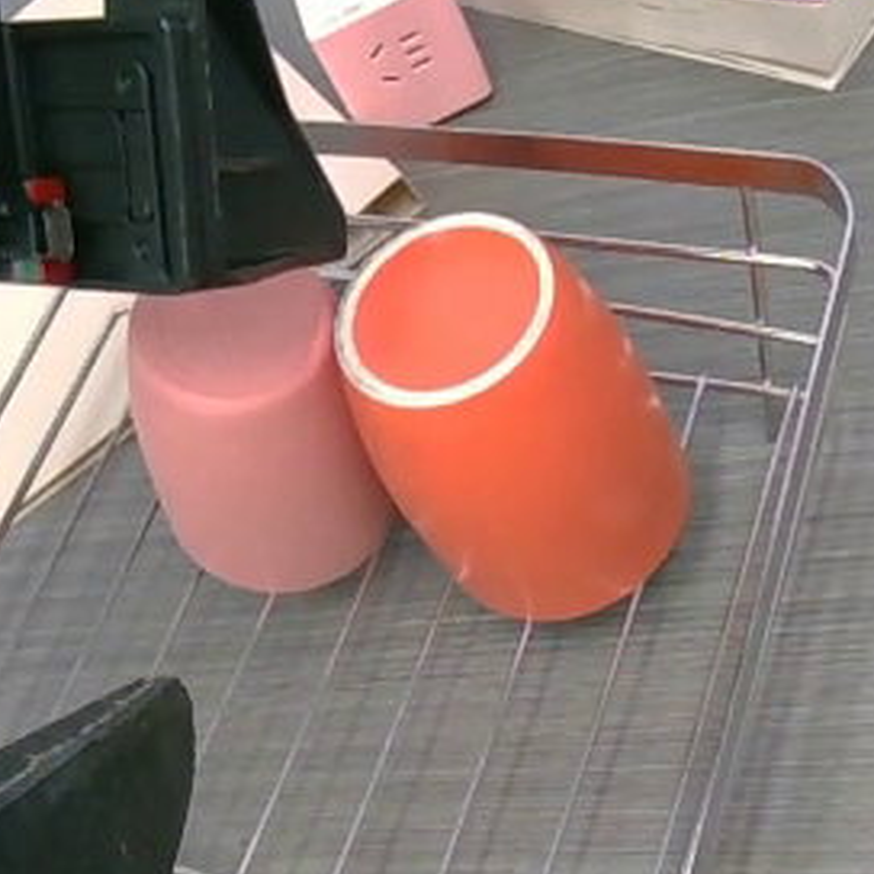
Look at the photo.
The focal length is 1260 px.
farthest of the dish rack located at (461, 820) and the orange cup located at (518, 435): the dish rack
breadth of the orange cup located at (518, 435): 7 centimeters
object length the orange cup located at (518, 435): 12 centimeters
